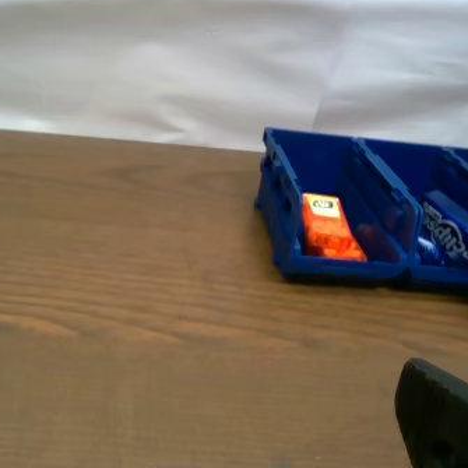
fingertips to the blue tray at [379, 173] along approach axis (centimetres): 32.9
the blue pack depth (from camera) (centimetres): 39.6
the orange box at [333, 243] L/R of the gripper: right
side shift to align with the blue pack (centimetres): right by 24.3
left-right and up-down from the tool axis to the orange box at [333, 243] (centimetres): right by 12.4, down by 12.0
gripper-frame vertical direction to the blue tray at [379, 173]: down
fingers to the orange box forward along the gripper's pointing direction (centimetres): 27.7
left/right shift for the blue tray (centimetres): right by 17.2
